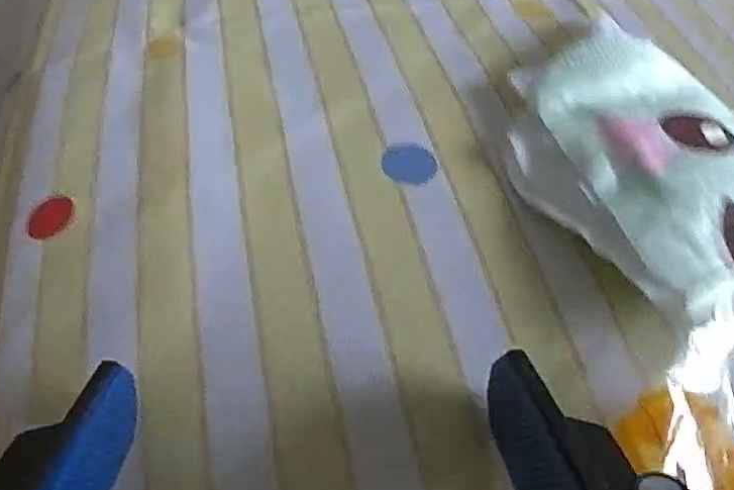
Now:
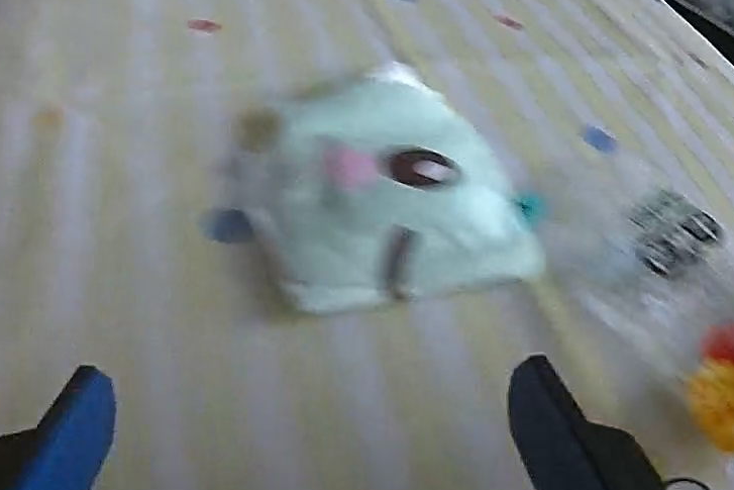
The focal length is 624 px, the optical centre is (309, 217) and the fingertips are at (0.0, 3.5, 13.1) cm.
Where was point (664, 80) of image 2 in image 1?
out of view
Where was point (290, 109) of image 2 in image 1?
[462, 31]
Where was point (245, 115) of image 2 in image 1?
[405, 40]
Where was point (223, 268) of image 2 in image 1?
[410, 211]
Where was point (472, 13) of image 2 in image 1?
out of view
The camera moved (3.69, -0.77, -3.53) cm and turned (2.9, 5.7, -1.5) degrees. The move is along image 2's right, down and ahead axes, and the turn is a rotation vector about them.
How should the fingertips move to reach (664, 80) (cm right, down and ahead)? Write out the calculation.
In image 1: out of view, so can't triangulate
Depth ≈ 28.2 cm
Right of the camera ≈ 18.5 cm
Down from the camera ≈ -7.2 cm
From the fingertips = (right, down, depth) − fingertips = (18.5, -7.2, 28.2) − (0.0, 3.5, 13.1) = (18.5, -10.7, 15.1) cm
Would the fingertips close on that exact spot? no
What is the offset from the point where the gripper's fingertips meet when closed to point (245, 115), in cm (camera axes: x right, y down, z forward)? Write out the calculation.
In image 1: (405, 40)
Lens distortion: small
With the camera's turn undone = (405, 40) rotated by (-2.9, -5.7, 1.5) degrees = (345, 77)
Disparity in x = 345 − 245 = 100 px
Pixels from centre = 345 − 309 = 36 px
Depth = (focal length × move right − pixels from centre × move ahead) ÷ disparity = (624 × 3.69 − 36 × (-3.53)) ÷ 100 = (2302.56 − (-127.08)) ÷ 100 = 2429.64 ÷ 100 = 24.3 cm
Right of the camera = (x − centre x) × depth ÷ focal length = (245 − 309) × 24.3 ÷ 624 = -2.5 cm
Down from the camera = (y − centre y) × depth ÷ focal length = (115 − 217) × 24.3 ÷ 624 = -4.0 cm
From the fingertips = (right, down, depth) − fingertips = (-2.5, -4.0, 24.3) − (0.0, 3.5, 13.1) = (-2.5, -7.5, 11.2) cm
Would the fingertips close on that exact spot? no
